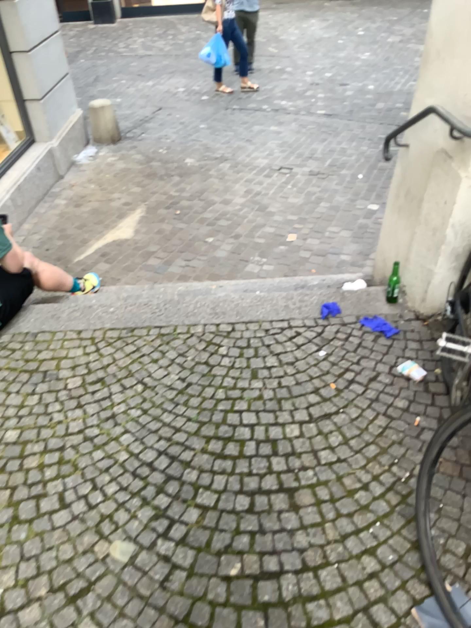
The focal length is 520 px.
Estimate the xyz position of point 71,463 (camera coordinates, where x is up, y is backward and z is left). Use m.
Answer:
(-0.55, -1.83, 0.58)

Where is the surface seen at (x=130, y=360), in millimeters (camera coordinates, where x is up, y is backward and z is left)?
(-238, -2301, 465)

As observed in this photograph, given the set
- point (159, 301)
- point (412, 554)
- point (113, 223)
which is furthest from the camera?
point (113, 223)

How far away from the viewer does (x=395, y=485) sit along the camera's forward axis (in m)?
1.69

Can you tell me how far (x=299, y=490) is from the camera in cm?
169

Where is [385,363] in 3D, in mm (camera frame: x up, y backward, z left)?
(-237, -2195, -641)

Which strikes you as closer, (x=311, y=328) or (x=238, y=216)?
(x=311, y=328)

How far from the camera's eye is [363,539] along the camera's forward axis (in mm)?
1538

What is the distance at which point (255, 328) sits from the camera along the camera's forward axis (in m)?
2.45

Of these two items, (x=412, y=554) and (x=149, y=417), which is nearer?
(x=412, y=554)

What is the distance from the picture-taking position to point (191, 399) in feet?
6.81

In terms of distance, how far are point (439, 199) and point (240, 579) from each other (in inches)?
65.6

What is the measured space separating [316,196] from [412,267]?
2363mm

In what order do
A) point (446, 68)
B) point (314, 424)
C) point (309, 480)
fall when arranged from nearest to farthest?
1. point (309, 480)
2. point (314, 424)
3. point (446, 68)

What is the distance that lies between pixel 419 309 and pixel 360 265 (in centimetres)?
133

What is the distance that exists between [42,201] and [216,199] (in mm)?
1618

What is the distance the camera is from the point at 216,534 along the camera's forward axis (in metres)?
1.57

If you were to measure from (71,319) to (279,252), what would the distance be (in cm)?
180

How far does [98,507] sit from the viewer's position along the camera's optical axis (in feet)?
5.48

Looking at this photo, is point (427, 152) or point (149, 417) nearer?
point (149, 417)

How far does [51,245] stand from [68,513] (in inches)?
108

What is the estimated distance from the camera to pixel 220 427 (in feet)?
6.39

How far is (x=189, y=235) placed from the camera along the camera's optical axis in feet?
13.5
